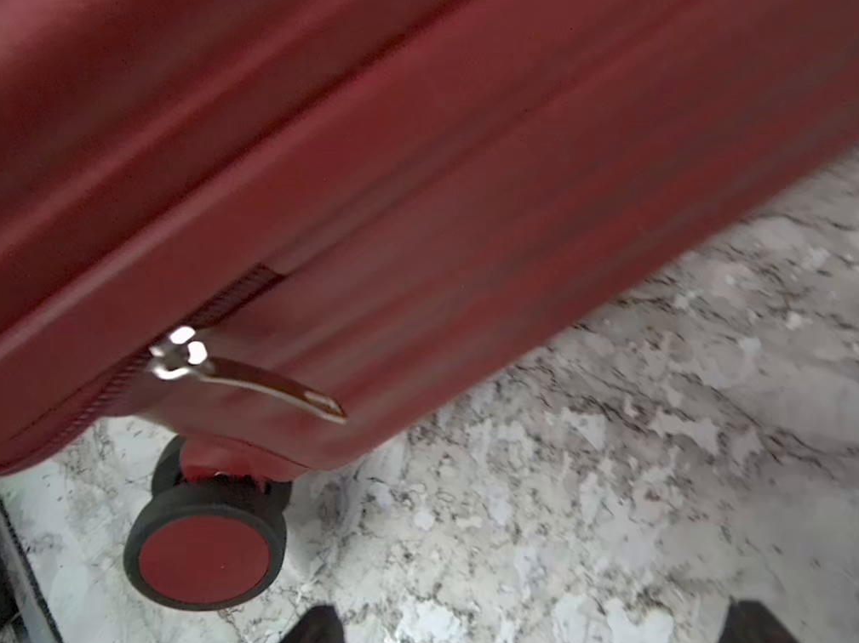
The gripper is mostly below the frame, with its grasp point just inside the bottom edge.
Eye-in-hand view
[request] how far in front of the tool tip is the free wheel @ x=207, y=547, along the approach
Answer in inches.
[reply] 3.0in more.
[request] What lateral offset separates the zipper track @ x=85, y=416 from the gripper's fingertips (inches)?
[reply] 3.6in to the left.
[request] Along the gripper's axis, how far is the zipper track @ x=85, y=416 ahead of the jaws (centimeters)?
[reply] That'd be 3.6cm.
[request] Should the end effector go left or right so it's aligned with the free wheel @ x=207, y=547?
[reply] Left!
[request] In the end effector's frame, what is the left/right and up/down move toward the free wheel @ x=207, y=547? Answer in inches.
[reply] Move the gripper 4.2in to the left and 2.5in down.
